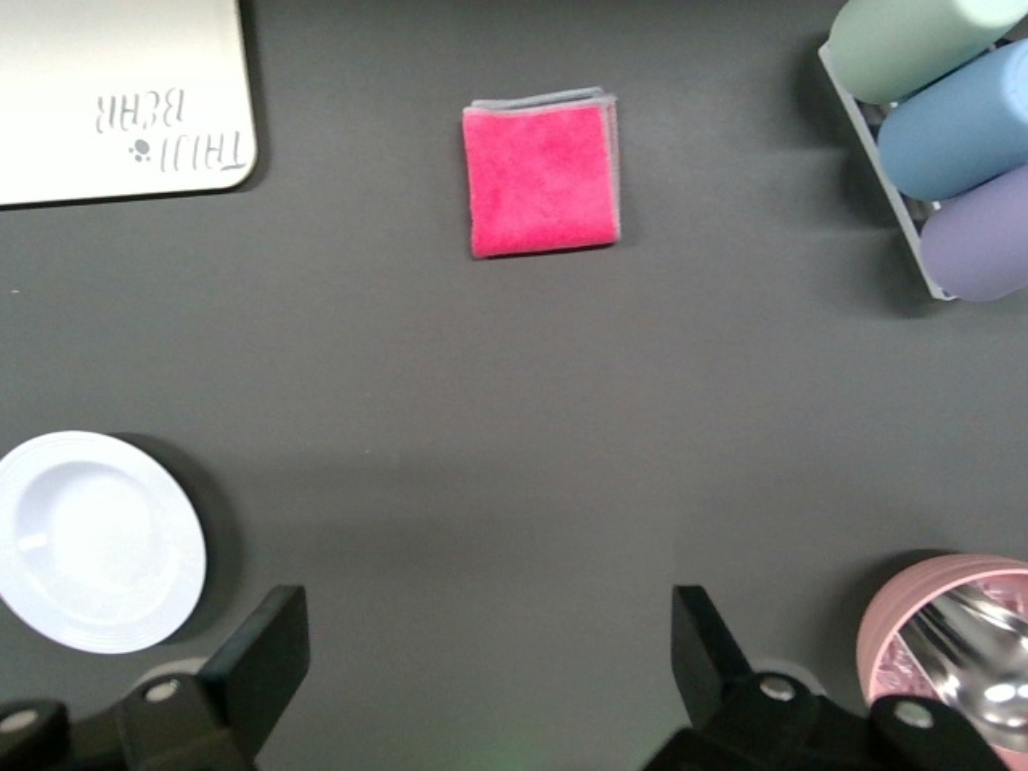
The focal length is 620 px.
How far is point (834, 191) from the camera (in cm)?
50.0
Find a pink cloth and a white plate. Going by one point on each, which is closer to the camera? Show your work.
Pink cloth: pixel (540, 151), depth: about 49.6 cm
White plate: pixel (101, 537), depth: about 59.8 cm
Compare the depths: 49.6 < 59.8
Closer to the camera: pink cloth
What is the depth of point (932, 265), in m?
0.446
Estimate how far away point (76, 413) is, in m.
0.588
